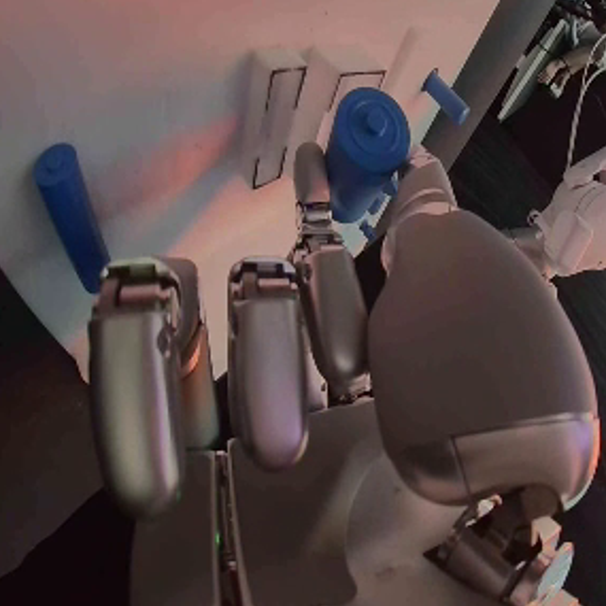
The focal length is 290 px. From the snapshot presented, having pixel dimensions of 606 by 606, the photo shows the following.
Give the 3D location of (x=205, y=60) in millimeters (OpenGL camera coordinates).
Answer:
(-40, 68, -88)

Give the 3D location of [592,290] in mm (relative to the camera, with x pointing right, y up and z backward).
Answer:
(2329, -39, -1559)

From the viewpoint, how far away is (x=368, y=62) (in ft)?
0.407

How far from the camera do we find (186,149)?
11.2cm

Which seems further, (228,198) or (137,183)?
(228,198)

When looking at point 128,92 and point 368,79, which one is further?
point 368,79

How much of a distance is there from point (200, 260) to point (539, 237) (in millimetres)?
358

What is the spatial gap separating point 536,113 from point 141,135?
273.6 cm

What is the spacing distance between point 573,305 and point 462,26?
2.067 metres

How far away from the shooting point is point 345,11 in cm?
10.6

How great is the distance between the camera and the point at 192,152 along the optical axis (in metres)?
0.115

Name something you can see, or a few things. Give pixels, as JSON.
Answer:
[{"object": "blue peg", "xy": [69, 207]}]

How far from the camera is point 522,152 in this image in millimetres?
1808

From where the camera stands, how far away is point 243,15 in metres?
0.083

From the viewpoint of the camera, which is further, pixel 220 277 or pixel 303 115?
pixel 220 277

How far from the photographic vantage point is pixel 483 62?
0.277m

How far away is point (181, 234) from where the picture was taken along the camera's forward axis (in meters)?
0.149

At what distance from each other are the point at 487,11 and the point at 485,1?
2.4cm
